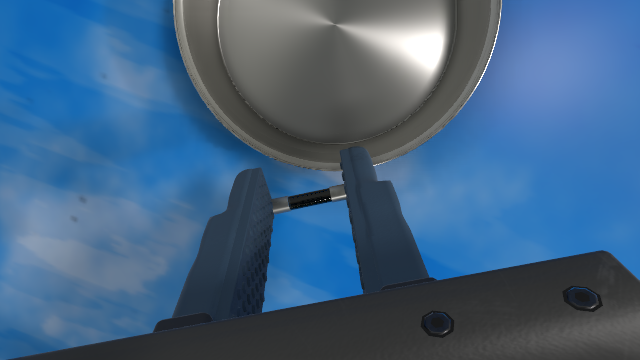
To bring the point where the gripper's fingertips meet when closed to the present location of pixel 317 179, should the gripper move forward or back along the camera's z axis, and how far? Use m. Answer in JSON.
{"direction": "forward", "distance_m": 0.078}

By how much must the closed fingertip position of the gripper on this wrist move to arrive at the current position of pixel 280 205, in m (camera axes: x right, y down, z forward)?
(-0.010, 0.010, -0.001)

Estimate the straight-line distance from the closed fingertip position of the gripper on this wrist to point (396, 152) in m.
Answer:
0.06

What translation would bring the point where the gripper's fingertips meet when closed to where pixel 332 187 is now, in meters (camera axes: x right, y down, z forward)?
(0.010, 0.003, -0.001)

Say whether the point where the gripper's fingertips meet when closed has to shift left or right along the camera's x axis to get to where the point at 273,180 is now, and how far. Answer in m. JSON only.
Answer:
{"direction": "left", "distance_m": 0.022}

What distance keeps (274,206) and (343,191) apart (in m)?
0.03

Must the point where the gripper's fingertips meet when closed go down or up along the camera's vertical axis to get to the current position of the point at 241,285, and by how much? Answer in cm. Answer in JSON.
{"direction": "down", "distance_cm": 2.7}

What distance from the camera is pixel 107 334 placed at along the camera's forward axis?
253 mm

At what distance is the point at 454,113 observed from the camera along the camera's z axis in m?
0.18

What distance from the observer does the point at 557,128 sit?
219mm

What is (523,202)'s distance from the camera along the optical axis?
22.7 centimetres

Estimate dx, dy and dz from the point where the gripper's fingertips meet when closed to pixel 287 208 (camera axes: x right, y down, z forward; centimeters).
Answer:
(-0.7, 1.1, -0.1)

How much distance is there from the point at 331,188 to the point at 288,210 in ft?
0.06

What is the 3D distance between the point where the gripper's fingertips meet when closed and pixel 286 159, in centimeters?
4.0

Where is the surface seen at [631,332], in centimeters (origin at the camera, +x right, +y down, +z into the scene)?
(4.0, 2.0, 5.0)

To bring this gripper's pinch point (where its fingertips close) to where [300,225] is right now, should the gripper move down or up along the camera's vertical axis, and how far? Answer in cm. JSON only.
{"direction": "down", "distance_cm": 2.8}

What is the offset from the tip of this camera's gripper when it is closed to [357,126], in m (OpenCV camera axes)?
(0.026, -0.029, 0.061)

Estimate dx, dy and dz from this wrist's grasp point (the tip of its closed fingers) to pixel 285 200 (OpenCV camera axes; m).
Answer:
(-0.008, 0.008, -0.001)

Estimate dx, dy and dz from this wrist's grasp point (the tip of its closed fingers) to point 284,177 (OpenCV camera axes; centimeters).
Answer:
(-1.6, -0.1, 7.9)
